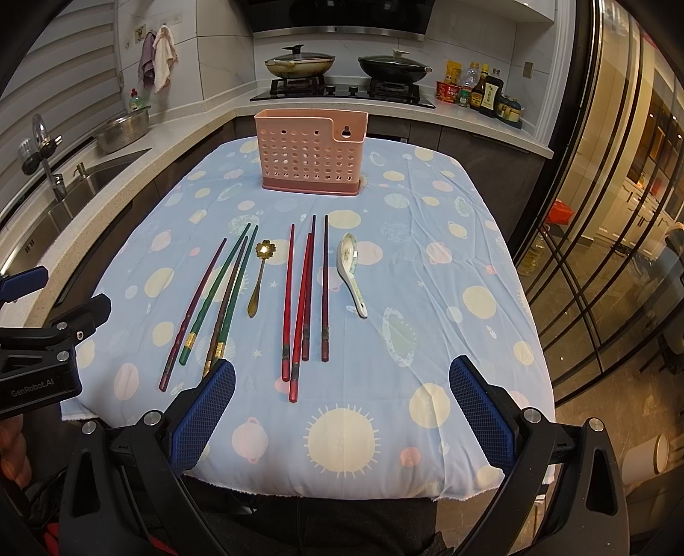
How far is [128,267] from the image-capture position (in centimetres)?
33.1

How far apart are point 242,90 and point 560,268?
170.5 centimetres

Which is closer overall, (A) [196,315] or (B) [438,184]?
(A) [196,315]

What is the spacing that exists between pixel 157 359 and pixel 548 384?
0.478m

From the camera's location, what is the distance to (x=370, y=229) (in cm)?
39.8

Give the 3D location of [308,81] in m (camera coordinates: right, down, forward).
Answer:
(-0.165, -0.952, 0.949)

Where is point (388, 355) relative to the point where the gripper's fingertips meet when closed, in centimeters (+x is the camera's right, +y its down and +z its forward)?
(4.6, 3.5, 14.1)

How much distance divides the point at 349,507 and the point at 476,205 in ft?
1.770

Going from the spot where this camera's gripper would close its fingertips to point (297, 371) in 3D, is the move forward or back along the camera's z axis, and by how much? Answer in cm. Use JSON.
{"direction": "forward", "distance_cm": 12.0}

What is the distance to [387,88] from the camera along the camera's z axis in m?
0.932

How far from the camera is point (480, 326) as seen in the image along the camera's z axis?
0.976 ft

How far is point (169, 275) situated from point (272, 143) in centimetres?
27.1

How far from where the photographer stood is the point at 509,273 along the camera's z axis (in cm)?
35.9

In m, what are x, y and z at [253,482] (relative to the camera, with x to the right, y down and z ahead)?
(-0.081, 0.175, 0.180)

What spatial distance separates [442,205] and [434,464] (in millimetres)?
425

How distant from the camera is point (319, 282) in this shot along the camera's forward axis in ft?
1.080

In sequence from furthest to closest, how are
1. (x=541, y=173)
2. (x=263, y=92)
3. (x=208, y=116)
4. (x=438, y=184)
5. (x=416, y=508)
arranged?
1. (x=263, y=92)
2. (x=541, y=173)
3. (x=208, y=116)
4. (x=438, y=184)
5. (x=416, y=508)

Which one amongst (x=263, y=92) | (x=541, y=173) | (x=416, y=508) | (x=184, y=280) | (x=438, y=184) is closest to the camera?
(x=416, y=508)

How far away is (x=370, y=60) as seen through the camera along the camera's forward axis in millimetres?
812

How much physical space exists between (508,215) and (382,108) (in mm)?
779

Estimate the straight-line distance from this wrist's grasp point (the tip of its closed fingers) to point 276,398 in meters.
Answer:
0.143

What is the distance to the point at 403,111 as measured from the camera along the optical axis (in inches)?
30.91

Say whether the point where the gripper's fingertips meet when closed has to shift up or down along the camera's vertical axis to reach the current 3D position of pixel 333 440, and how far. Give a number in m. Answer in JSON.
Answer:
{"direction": "down", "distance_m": 0.102}

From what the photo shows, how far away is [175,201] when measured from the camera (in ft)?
1.449

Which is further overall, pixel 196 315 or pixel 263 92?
pixel 263 92

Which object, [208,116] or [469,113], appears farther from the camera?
[469,113]

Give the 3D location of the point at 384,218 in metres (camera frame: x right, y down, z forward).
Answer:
(0.066, -0.111, 0.418)
